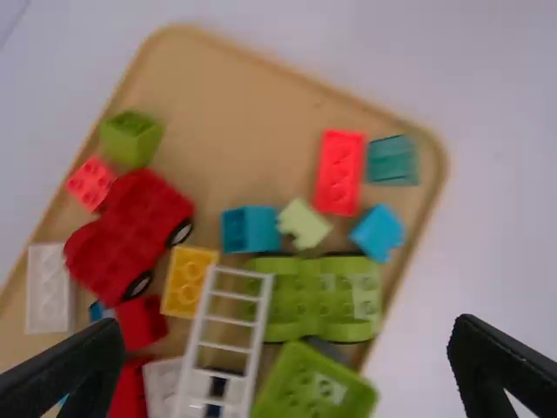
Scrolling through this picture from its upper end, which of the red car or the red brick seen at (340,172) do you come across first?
the red brick
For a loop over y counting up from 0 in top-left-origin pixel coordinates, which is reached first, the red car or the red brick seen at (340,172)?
the red brick
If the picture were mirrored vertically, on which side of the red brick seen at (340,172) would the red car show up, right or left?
left
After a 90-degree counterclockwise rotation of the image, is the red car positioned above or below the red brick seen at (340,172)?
below
